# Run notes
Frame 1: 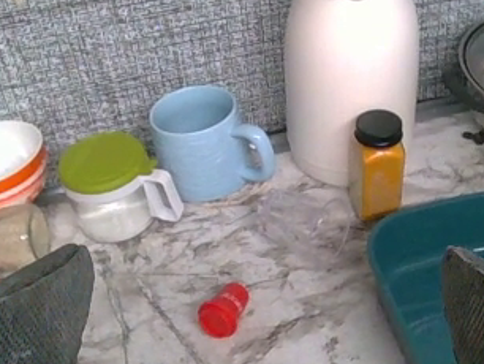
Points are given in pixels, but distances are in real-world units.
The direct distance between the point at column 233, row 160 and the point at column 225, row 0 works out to 17.3 cm.
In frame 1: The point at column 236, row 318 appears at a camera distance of 51.8 cm.
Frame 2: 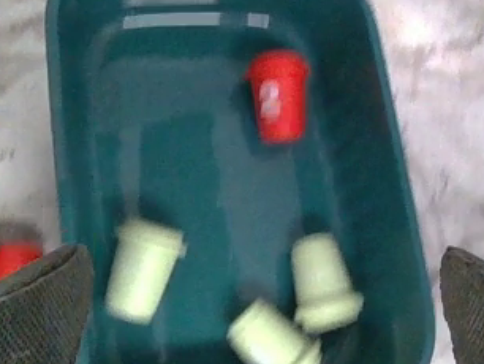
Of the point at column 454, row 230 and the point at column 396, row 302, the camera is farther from the point at column 454, row 230.
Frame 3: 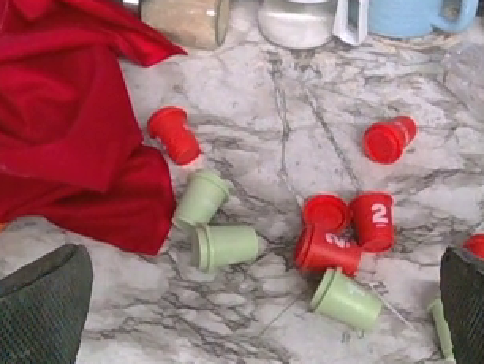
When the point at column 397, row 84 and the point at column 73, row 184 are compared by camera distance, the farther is the point at column 397, row 84.
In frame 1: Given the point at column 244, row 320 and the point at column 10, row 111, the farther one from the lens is the point at column 10, row 111.
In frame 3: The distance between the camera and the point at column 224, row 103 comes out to 56.5 cm.
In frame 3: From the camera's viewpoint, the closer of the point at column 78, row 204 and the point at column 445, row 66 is the point at column 78, row 204.
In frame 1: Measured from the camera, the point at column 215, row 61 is 70.1 cm away.
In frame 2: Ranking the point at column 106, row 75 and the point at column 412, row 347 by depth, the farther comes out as the point at column 106, row 75.
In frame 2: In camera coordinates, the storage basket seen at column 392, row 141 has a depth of 30.7 cm.
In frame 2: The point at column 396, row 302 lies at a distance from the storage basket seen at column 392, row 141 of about 8.2 cm.
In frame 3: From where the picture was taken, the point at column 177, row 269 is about 45.6 cm away.
